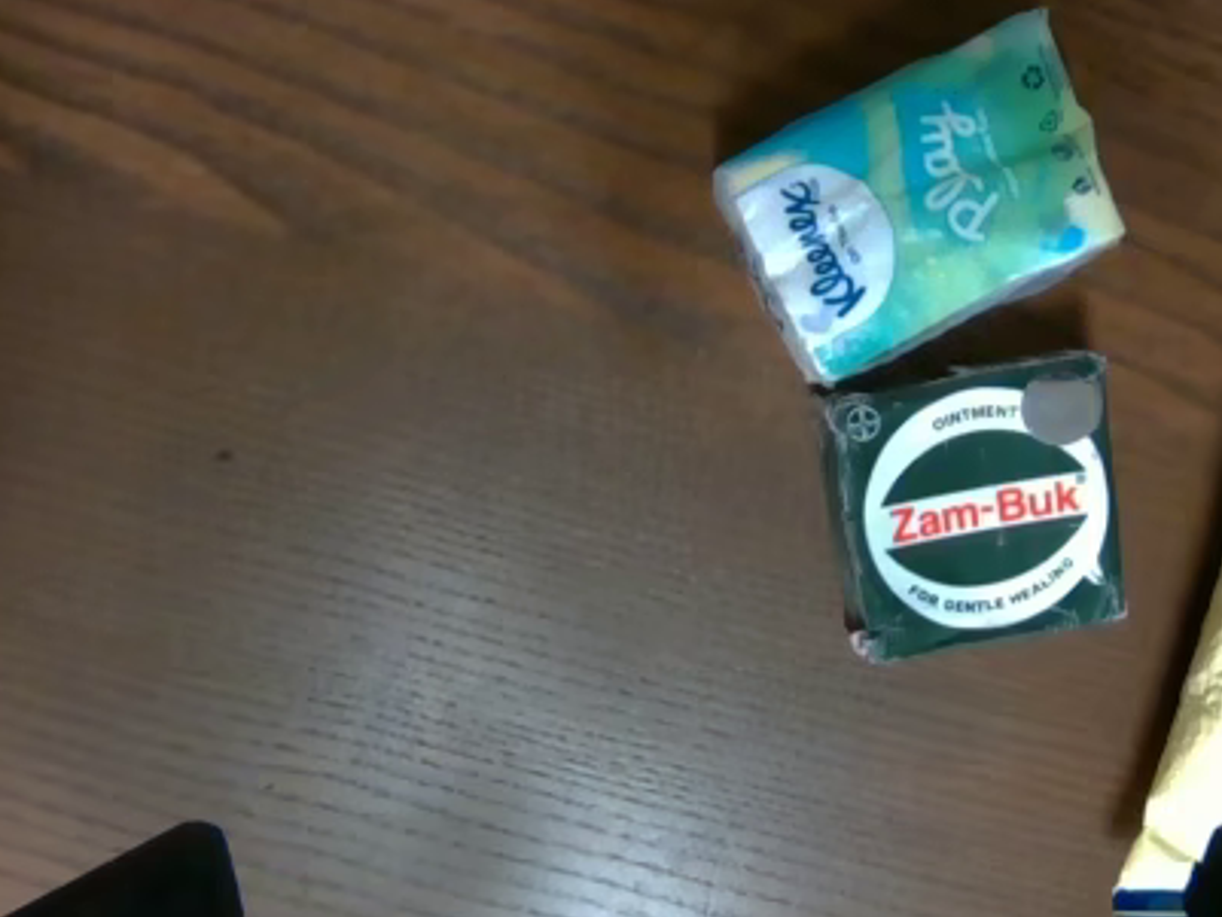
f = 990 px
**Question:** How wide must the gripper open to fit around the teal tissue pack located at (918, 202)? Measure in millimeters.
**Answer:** Approximately 51 mm

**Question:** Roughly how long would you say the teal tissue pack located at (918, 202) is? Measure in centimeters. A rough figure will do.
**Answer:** Approximately 8 cm

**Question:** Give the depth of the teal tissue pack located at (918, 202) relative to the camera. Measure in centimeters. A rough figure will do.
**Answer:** Approximately 20 cm

